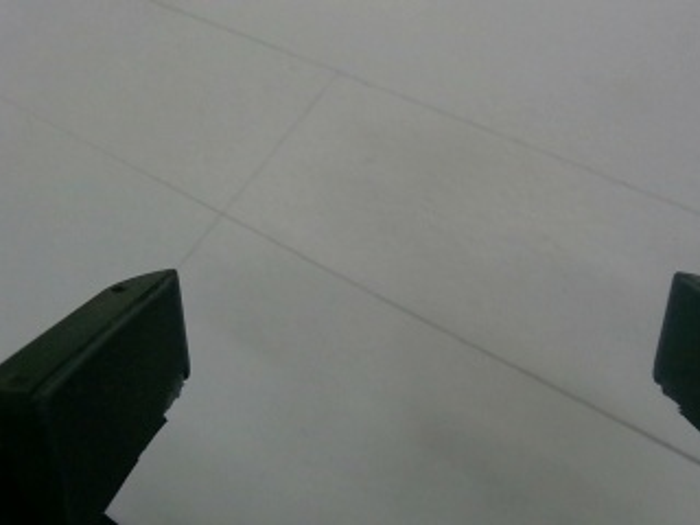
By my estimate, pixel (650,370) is 0.159 m from the camera.
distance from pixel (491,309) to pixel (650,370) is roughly 0.058 m
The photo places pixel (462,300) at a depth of 0.178 m.
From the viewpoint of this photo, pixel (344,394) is 0.168 m away.
